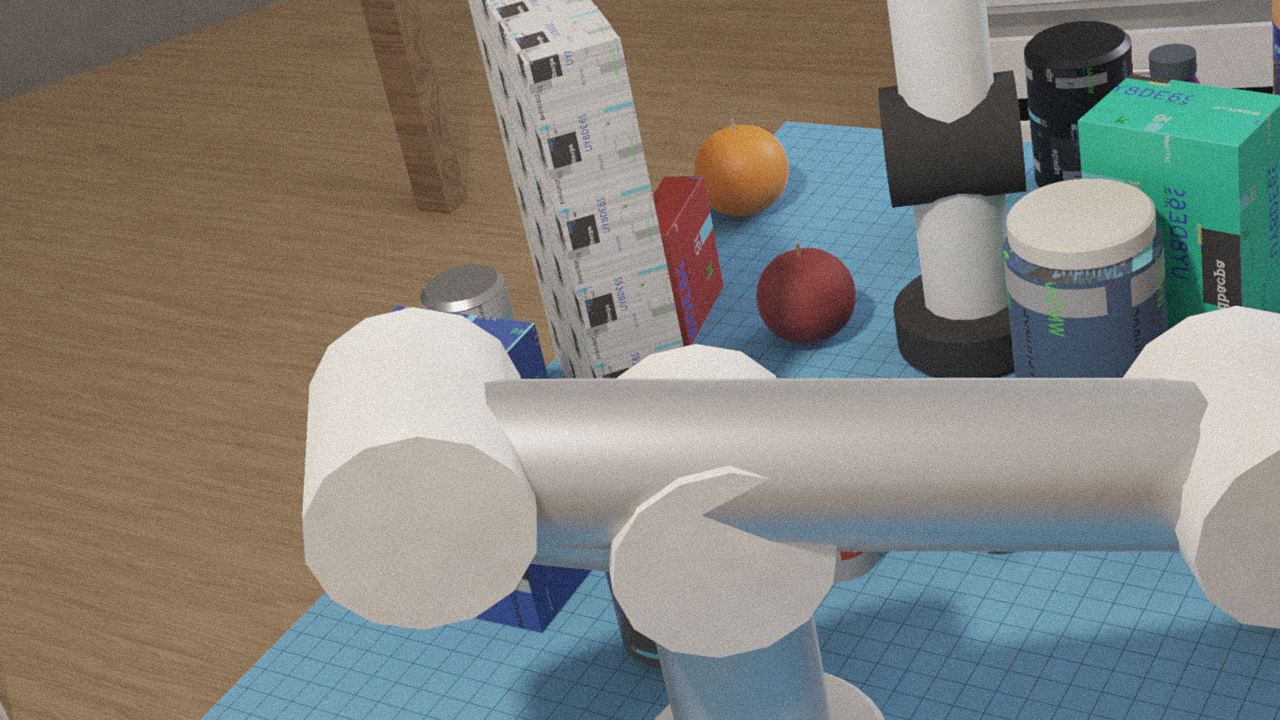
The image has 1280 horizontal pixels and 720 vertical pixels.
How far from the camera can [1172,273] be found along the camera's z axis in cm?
114.2

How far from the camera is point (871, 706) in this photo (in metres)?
0.957

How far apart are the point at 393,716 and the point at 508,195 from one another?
2.408 m

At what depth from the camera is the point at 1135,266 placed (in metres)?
1.074

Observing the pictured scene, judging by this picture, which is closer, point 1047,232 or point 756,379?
point 756,379

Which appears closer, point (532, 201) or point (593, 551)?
point (593, 551)

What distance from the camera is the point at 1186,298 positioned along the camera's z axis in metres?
1.145

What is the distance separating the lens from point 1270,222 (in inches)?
44.37

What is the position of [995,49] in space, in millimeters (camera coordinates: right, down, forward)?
(551, -482, 3031)

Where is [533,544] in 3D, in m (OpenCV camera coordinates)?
(-0.044, 0.076, 0.804)

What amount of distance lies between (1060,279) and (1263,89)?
219.1cm

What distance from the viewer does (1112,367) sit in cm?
110.0

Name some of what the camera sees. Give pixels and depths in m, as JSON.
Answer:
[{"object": "jar", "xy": [1083, 279], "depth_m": 1.072}]

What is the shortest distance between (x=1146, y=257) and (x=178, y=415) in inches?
85.23

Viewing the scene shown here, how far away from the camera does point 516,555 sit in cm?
80.6

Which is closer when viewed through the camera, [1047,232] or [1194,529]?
[1194,529]

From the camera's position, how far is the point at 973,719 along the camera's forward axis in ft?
3.233

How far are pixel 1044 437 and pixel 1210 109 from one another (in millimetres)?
387
